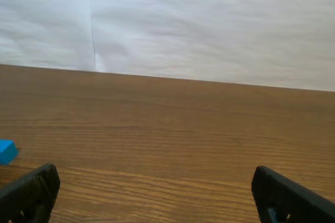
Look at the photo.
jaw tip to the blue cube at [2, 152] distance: 309 mm
